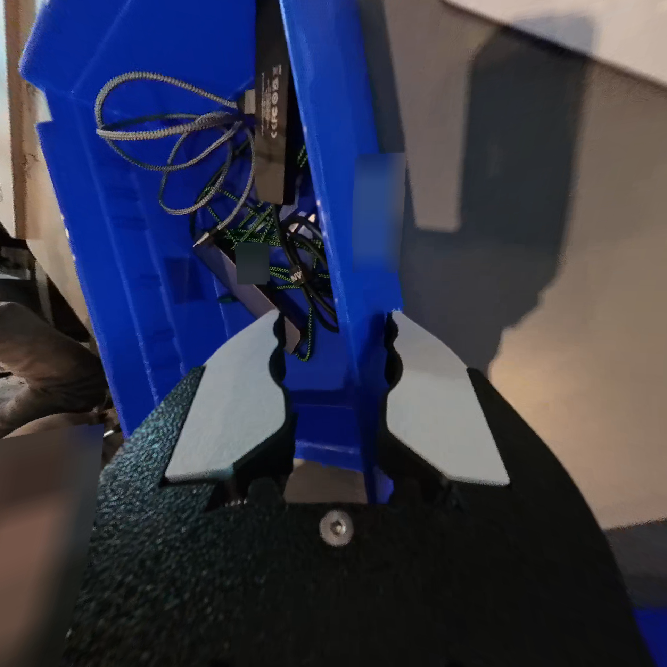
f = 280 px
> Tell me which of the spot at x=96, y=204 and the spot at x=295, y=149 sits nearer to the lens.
The spot at x=295, y=149
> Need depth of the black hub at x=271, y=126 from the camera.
16.7 centimetres
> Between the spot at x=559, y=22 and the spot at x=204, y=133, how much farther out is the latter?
11.0 centimetres
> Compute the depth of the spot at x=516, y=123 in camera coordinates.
14.1 centimetres
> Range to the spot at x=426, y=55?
15.4 centimetres
